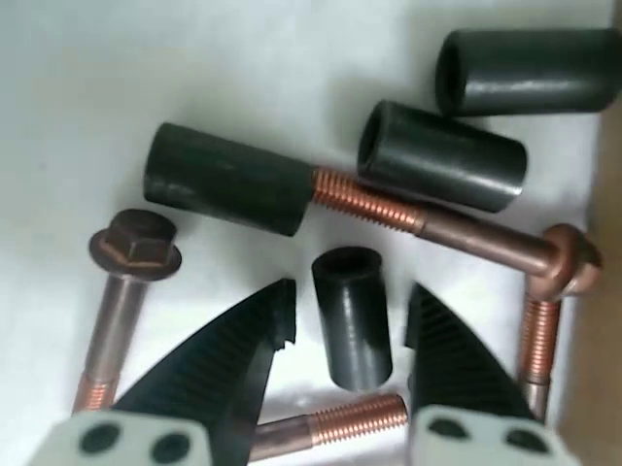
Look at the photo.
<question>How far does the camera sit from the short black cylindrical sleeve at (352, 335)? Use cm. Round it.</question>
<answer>11 centimeters</answer>
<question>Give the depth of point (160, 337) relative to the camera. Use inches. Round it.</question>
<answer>5 inches</answer>
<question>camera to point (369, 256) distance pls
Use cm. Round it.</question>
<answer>11 centimeters</answer>
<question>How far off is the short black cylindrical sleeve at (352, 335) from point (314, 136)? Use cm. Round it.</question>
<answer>5 centimeters</answer>
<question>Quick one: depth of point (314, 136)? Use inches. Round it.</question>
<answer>4 inches</answer>
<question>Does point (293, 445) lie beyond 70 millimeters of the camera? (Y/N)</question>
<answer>Y</answer>
